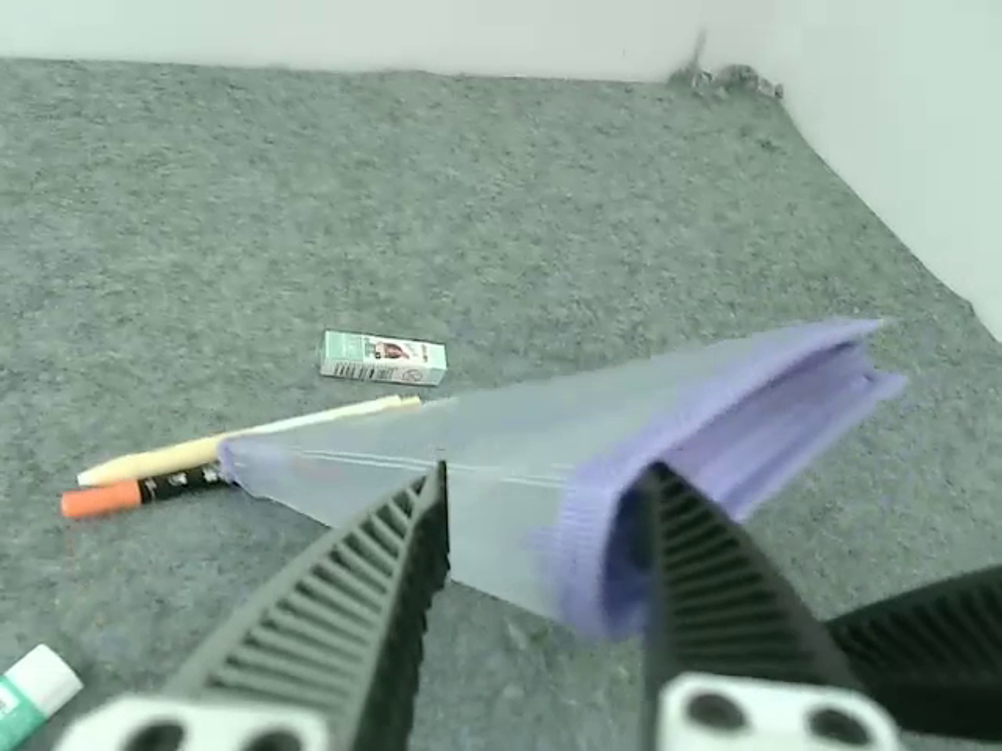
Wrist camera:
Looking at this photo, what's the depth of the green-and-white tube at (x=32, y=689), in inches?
8.3 in
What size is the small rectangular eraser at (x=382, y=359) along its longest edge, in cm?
6.0 cm
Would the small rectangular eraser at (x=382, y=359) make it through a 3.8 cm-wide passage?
yes
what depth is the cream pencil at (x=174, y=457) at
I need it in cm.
28.4 cm
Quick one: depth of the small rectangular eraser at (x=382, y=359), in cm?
33.8 cm
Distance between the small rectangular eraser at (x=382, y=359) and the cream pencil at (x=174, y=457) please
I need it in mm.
100 mm
